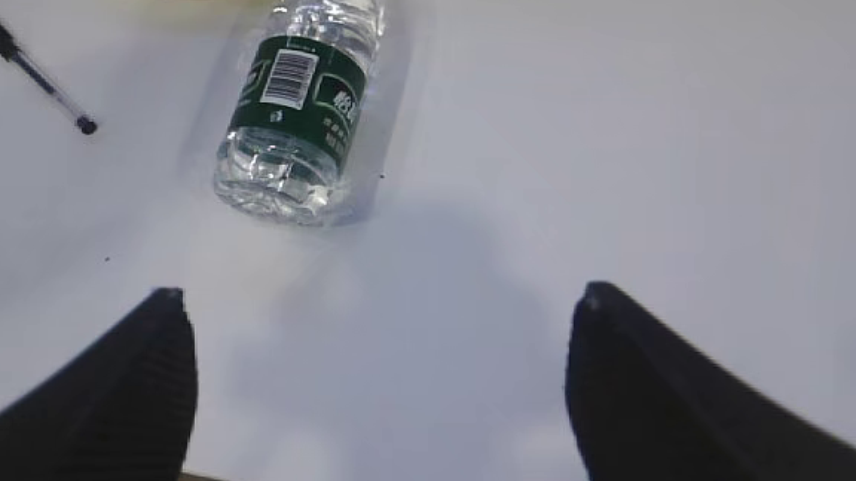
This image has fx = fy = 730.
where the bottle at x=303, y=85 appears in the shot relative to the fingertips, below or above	above
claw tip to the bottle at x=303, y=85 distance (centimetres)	24.5
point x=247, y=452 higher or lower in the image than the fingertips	lower
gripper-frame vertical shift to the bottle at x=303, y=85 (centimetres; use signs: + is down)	4.4
